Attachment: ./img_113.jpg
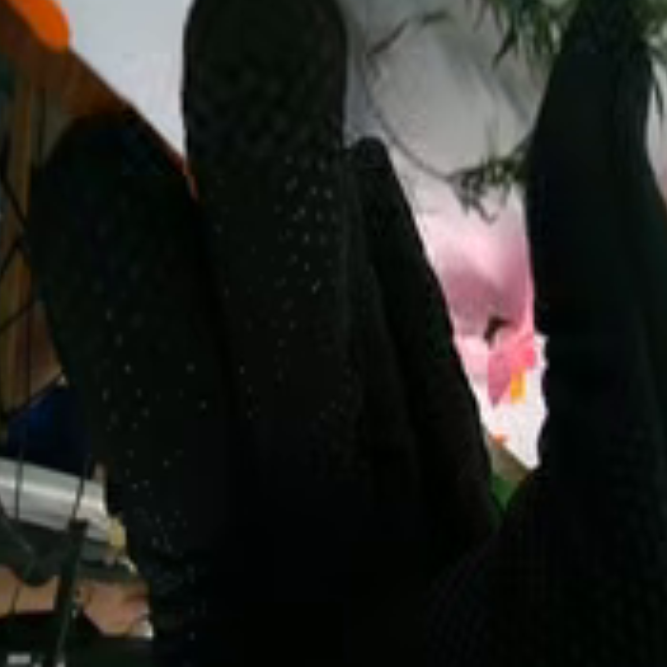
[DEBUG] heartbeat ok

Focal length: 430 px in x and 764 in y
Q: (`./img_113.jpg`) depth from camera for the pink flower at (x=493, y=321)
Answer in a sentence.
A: Relative to the camera, the pink flower at (x=493, y=321) sits at a depth of 21.2 cm.
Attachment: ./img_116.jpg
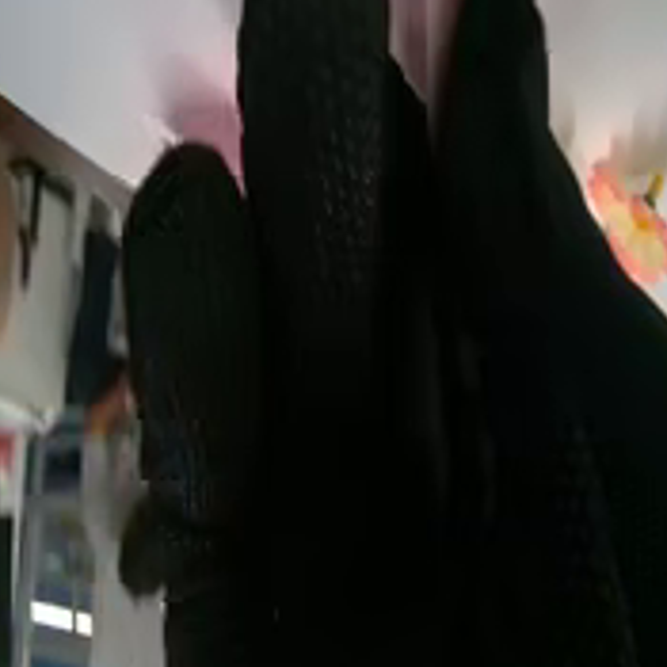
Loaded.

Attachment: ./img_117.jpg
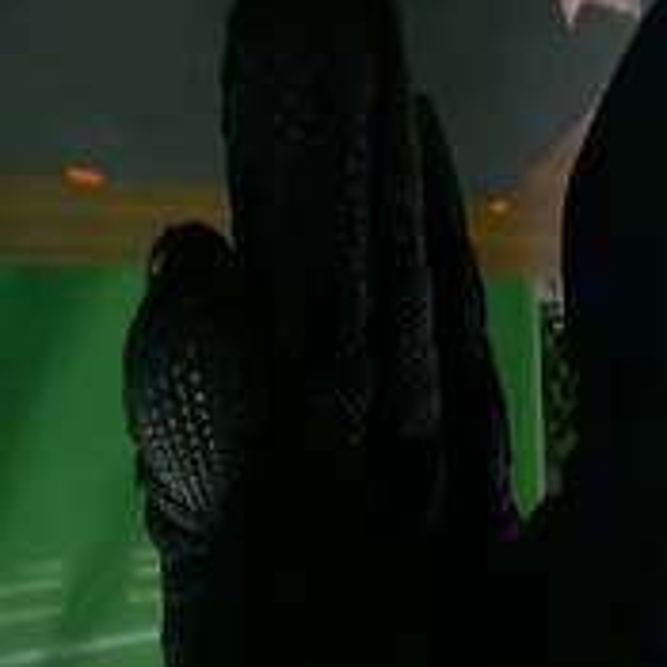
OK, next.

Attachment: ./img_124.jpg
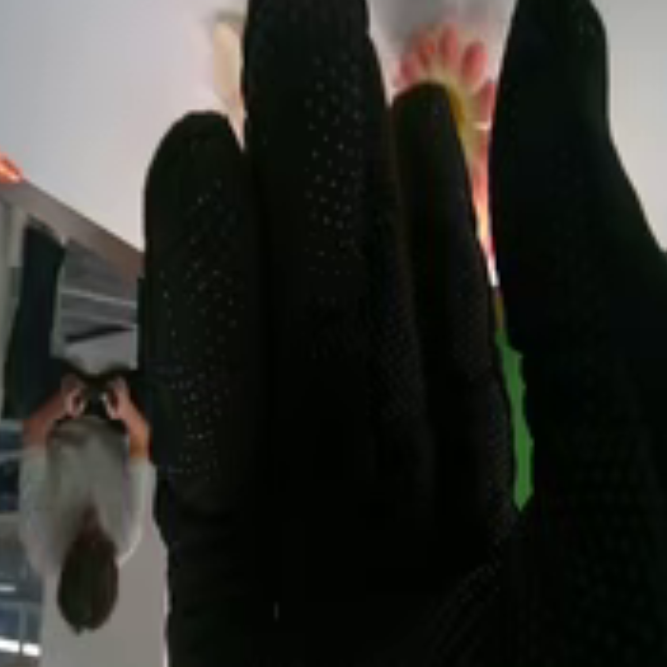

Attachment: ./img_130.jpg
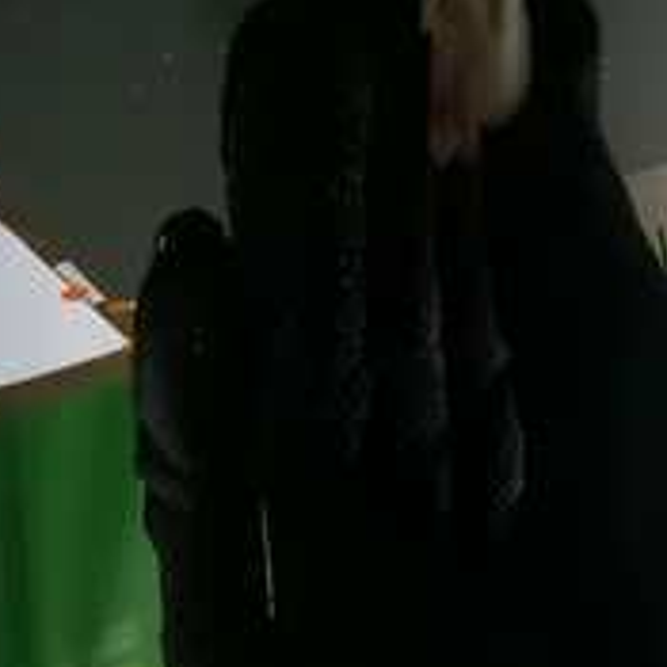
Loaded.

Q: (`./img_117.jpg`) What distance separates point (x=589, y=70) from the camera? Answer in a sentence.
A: The range from the camera to point (x=589, y=70) is 22.8 cm.
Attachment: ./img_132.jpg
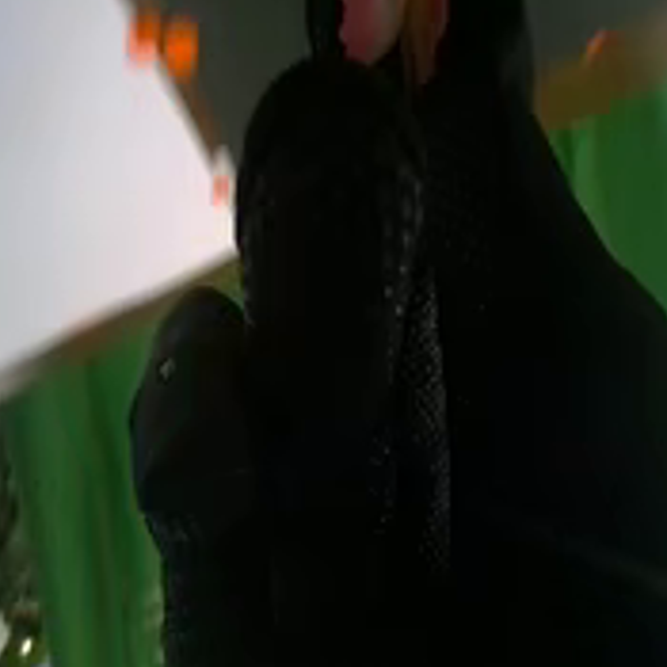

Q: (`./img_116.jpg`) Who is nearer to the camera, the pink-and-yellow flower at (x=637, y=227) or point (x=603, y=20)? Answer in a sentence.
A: Of the pink-and-yellow flower at (x=637, y=227) and point (x=603, y=20), the lower depth value goes to point (x=603, y=20).
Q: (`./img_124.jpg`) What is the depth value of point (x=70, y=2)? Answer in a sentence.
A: Seen from the camera, point (x=70, y=2) lies at a depth of 13.4 cm.
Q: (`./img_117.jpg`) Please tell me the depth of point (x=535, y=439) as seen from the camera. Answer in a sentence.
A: The z-distance from the camera to point (x=535, y=439) is 128.7 cm.
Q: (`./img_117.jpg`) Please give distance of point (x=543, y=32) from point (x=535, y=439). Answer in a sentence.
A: Taking depth into account, point (x=543, y=32) and point (x=535, y=439) are 123.1 cm apart.
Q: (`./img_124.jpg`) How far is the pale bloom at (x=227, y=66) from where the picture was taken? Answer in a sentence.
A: The pale bloom at (x=227, y=66) has a depth from the camera of 14.2 cm.
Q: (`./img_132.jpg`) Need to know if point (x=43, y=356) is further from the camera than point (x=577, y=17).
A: Yes
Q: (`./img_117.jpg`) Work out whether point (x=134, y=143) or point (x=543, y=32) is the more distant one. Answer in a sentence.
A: Of point (x=134, y=143) and point (x=543, y=32), the more remote from the camera is point (x=134, y=143).
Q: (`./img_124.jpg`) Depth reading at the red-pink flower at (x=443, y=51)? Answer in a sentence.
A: From where the picture was taken, the red-pink flower at (x=443, y=51) is about 13.5 cm away.
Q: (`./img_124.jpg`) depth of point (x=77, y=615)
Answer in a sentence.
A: The depth of point (x=77, y=615) is 167.8 cm.
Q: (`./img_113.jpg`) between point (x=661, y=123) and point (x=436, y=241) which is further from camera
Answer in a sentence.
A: For point (x=661, y=123) versus point (x=436, y=241), the deeper object is point (x=436, y=241).
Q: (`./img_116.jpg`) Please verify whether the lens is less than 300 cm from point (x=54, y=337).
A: Yes
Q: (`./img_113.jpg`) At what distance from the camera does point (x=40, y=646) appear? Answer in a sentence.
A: Point (x=40, y=646) is at a depth of 60.8 cm.
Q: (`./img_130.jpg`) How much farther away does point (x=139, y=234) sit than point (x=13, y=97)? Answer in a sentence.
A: Subtracting the depth of point (x=13, y=97) from that of point (x=139, y=234) gives 7.6 cm.
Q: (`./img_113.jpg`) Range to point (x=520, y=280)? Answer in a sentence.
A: The distance from the camera to point (x=520, y=280) is 19.1 cm.
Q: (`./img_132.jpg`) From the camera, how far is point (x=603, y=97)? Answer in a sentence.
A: The range from the camera to point (x=603, y=97) is 39.2 cm.
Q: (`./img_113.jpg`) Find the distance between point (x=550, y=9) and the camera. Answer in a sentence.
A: From the lens, point (x=550, y=9) is about 11.9 cm away.
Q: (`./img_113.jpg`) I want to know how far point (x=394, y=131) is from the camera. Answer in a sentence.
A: Point (x=394, y=131) lies at roughly 15.4 cm from the camera.
